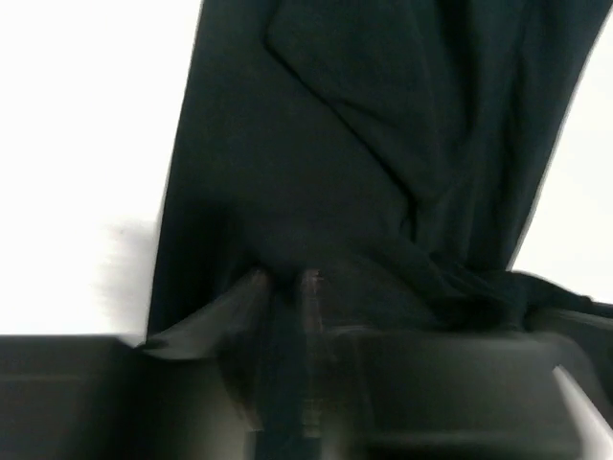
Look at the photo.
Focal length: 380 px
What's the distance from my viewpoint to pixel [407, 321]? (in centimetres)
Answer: 24.1
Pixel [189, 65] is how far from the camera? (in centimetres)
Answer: 18.0
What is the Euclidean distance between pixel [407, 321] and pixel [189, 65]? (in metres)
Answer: 0.194
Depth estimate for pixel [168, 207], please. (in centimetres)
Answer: 18.7
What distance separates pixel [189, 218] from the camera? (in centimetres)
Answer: 18.9
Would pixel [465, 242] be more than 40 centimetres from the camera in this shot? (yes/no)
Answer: No
